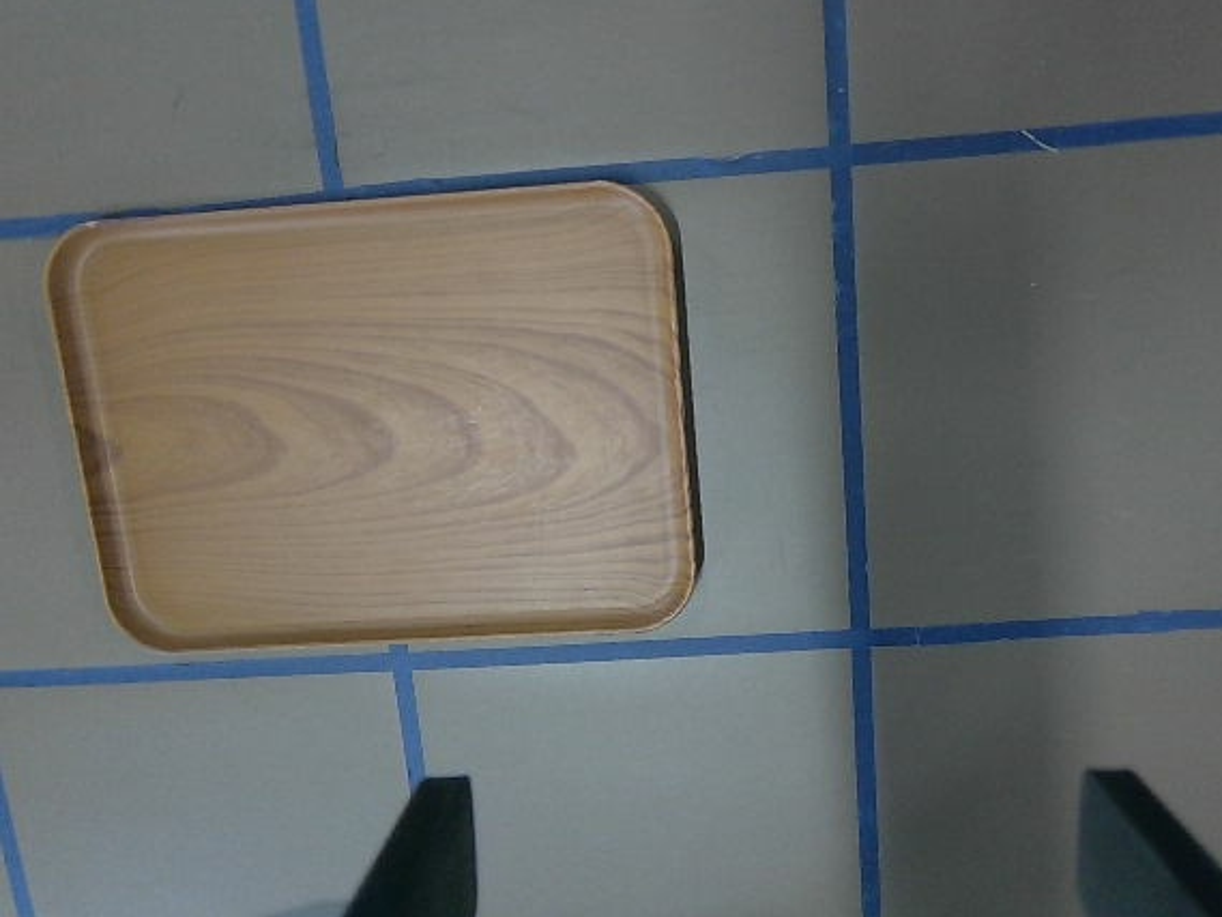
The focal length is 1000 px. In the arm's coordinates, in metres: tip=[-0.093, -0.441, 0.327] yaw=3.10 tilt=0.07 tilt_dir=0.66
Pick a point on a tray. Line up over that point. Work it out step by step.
Tray: pixel (394, 417)
Going straight down, the gripper lands at: (757, 449)
Gap right in the image ≈ -0.184 m
Gap up in the image ≈ 0.019 m
Image right, in the arm's axes = (cos(yaw), sin(yaw)) = (cos(3.10), sin(3.10)) = (-0.999, 0.042)
Image up, in the arm's axes = (-sin(yaw), cos(yaw)) = (-0.042, -0.999)
Move = gap right × image right + gap up × image up = -0.184 × (-0.999, 0.042) + 0.019 × (-0.042, -0.999) = (0.183, -0.027) m
Target = tip + move = (-0.093, -0.441) + (0.183, -0.027) = (0.090, -0.468) m
Length of the move = √(0.183² + (-0.027)²) = 0.185 m
Lined up to begin with (within 0.02 m)? 0.185 ≥ 0.02, so no
